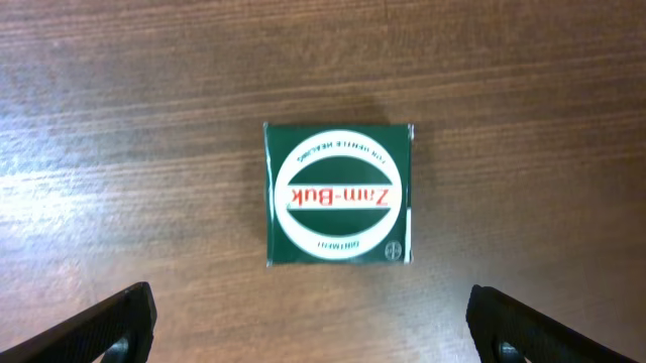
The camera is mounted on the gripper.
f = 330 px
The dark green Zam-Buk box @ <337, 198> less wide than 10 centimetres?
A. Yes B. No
A
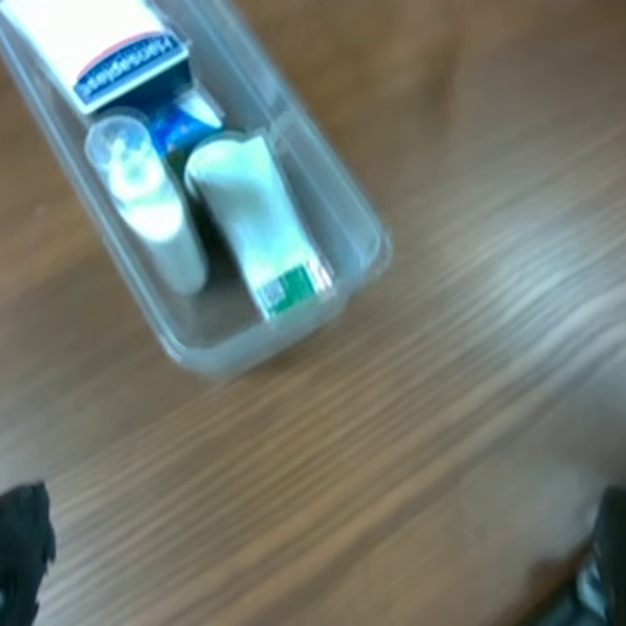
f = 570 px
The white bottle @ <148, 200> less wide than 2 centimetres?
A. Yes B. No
B
